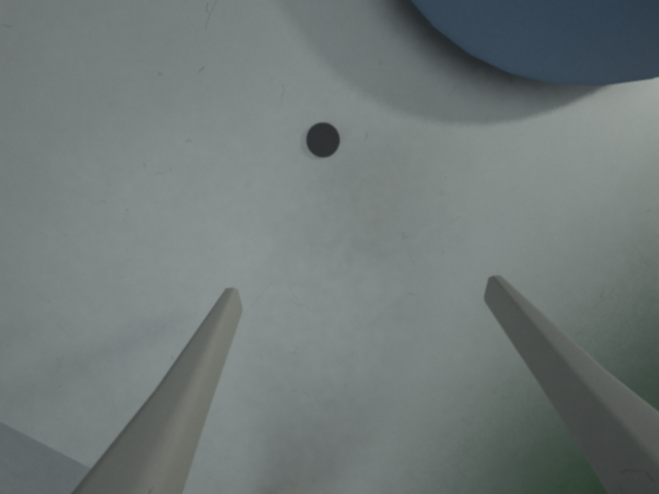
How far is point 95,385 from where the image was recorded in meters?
0.289

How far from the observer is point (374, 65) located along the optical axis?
7.24 inches

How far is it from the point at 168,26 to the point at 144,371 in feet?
0.850

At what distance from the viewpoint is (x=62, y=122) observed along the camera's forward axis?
0.212m

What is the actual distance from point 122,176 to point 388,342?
8.76 inches

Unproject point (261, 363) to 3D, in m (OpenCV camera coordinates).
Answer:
(-0.056, 0.095, 0.263)

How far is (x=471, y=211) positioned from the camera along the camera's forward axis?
0.206m

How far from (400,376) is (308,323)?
8.4 centimetres

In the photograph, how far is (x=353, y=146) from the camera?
0.200m

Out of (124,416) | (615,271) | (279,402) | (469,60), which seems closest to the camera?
(469,60)

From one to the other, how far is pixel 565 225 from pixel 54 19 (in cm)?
33.4

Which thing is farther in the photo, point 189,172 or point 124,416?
point 124,416

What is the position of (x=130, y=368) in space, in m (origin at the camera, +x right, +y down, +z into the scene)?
(-0.171, 0.105, 0.278)

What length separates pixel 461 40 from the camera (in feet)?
0.513

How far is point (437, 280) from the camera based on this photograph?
0.225m

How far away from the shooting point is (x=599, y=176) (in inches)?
7.58

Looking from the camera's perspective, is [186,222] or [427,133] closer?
[427,133]
